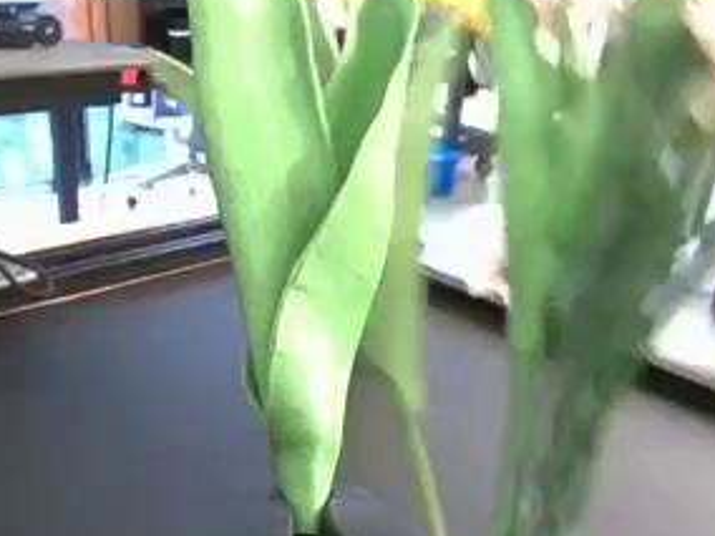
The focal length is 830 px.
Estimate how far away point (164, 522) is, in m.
0.441
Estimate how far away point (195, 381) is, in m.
0.582
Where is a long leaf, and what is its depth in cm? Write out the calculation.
Pixel: (263, 114)
Endpoints: (210, 161), (326, 138)
Size in pixels = sqrt((326 - 210)^2 + (161 - 138)^2) = 118 px
True size ≈ 1.6 cm
Distance from the camera = focal length * true size / size in pixels = 830 * 1.6 / 118 = 11.3 cm
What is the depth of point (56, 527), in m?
0.433
